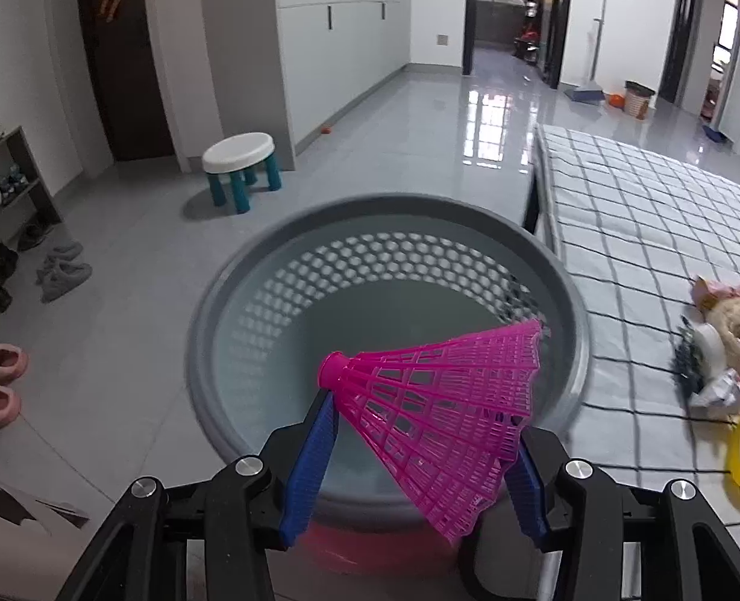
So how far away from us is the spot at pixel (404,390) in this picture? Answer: approx. 10.8 centimeters
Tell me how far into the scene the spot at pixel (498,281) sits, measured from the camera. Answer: approx. 30.1 centimeters
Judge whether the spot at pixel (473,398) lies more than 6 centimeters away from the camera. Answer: yes
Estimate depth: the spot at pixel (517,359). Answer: approx. 9.6 centimeters
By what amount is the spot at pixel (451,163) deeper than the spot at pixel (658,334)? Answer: approx. 118.4 centimeters
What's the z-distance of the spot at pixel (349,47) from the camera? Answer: approx. 154.9 centimeters
